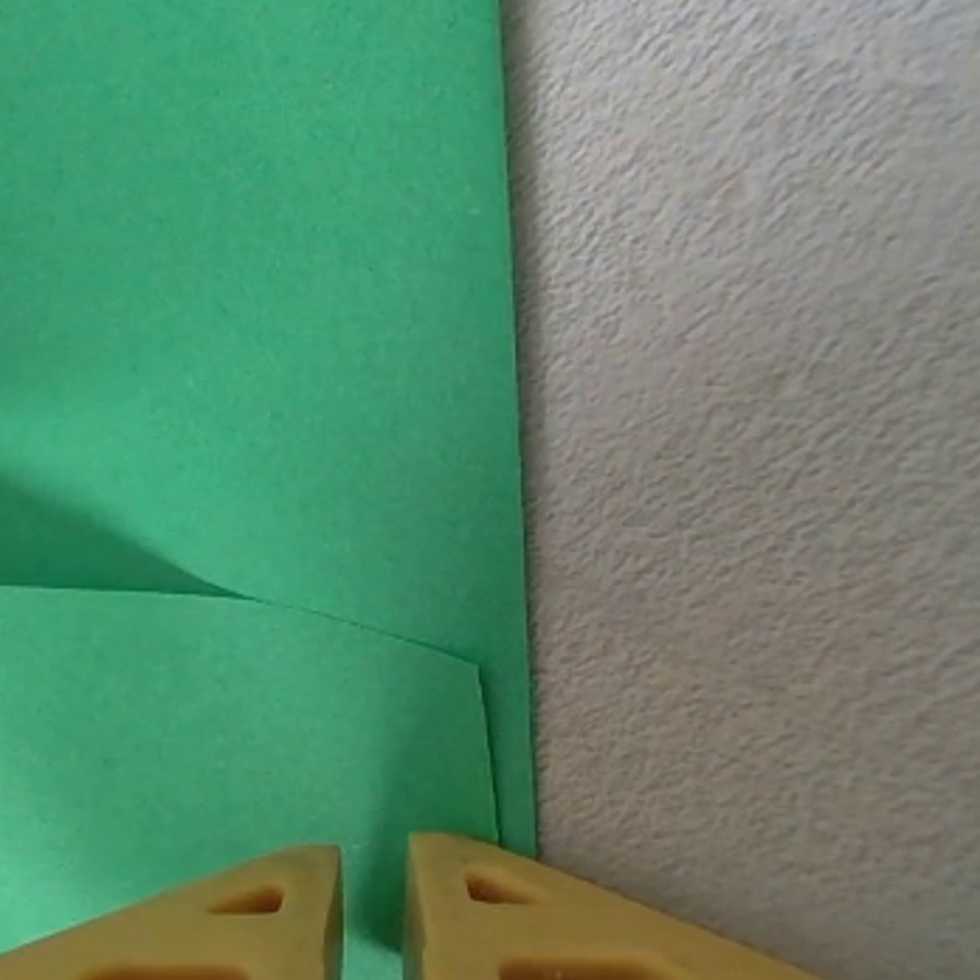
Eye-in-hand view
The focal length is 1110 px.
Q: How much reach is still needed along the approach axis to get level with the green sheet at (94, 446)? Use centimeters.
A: 2.5
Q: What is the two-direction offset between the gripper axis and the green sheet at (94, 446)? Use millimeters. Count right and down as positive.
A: [-27, -30]
